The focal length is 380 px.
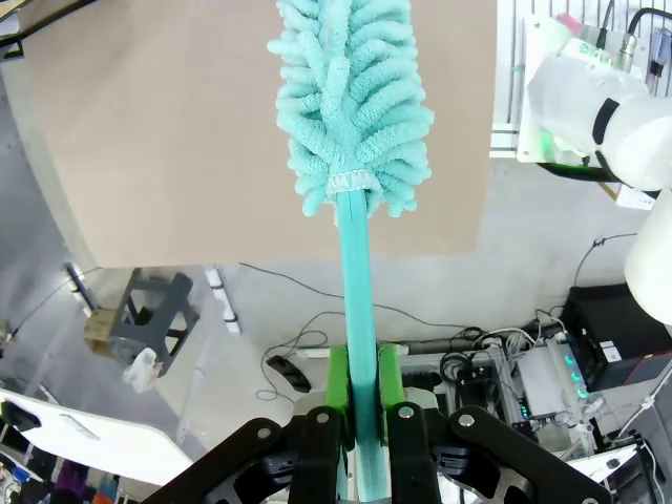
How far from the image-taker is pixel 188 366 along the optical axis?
223.4 centimetres

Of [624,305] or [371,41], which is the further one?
[624,305]

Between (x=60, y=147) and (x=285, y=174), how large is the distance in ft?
1.10

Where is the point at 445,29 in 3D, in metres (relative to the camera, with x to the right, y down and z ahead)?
(0.110, -0.239, 0.339)

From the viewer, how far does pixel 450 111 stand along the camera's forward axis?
0.40m

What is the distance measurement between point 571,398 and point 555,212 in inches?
35.89

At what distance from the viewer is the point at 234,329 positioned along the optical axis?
194.8 cm

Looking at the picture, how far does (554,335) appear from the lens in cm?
182.0

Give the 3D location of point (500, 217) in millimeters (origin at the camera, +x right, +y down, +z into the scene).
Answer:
(646, -165, 1448)

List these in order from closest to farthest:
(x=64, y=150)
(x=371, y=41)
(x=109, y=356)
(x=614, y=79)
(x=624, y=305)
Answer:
(x=371, y=41) < (x=614, y=79) < (x=64, y=150) < (x=624, y=305) < (x=109, y=356)

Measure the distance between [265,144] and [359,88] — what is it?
33.4 centimetres

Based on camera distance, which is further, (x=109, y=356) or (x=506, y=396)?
(x=109, y=356)

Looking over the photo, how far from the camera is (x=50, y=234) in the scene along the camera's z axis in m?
1.66

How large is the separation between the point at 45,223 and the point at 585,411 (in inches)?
117.66

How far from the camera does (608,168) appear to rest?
1.181 ft

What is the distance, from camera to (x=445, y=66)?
36.4 centimetres

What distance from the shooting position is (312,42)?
4.43 inches

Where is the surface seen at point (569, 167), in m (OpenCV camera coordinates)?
(0.348, -0.139, 0.496)

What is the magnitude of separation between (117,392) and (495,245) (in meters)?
2.90

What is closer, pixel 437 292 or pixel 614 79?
pixel 614 79

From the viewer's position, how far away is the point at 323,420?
102 millimetres

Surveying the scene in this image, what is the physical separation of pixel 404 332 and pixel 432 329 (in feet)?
0.45

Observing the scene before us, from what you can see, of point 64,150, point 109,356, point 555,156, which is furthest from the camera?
point 109,356
